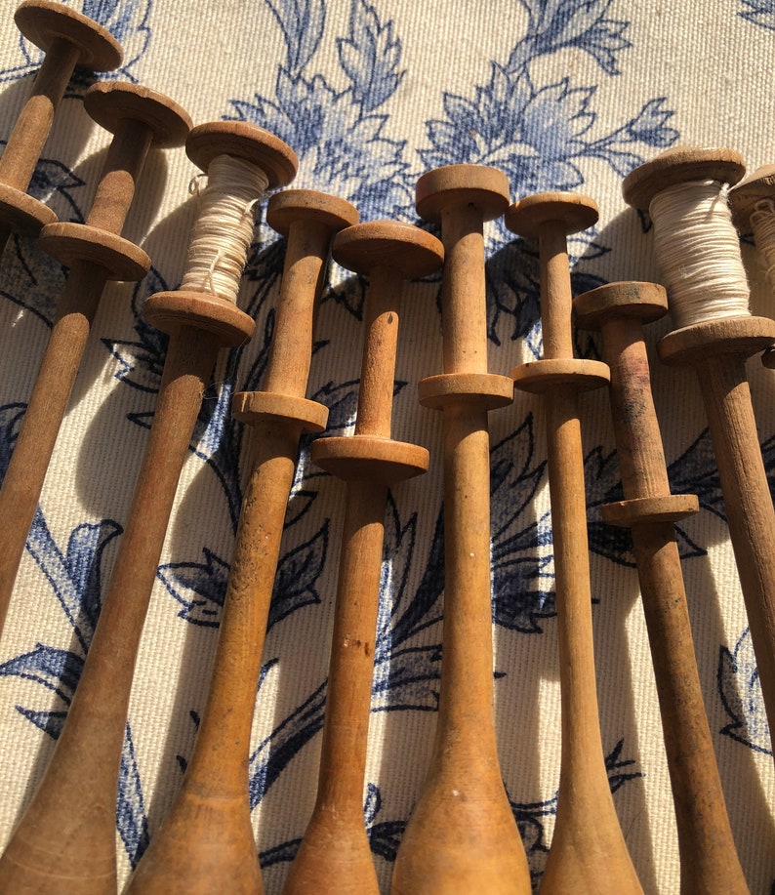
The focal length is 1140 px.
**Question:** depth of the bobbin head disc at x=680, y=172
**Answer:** Depth: 0.129 m.

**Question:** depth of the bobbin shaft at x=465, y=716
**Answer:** Depth: 0.114 m.

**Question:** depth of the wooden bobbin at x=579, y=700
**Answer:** Depth: 0.116 m.

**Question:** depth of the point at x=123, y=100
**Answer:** Depth: 0.127 m.

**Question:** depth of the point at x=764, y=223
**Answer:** Depth: 0.133 m.

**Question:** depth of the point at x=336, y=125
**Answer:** Depth: 0.140 m.

